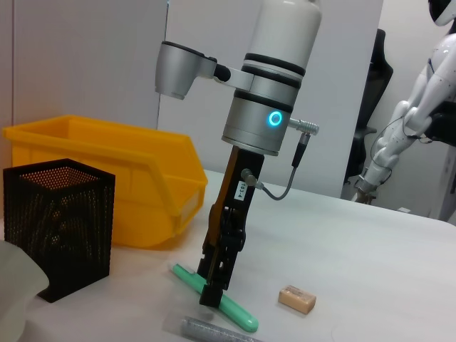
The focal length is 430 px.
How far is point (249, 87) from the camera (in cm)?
37.1
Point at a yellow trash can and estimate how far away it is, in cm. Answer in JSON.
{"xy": [142, 192], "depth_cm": 48.9}
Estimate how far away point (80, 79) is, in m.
0.647
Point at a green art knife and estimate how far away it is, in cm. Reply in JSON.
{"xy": [239, 314], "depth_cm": 40.2}
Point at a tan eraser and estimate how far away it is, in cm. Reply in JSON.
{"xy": [296, 299], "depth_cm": 43.4}
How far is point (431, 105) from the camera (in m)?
1.800
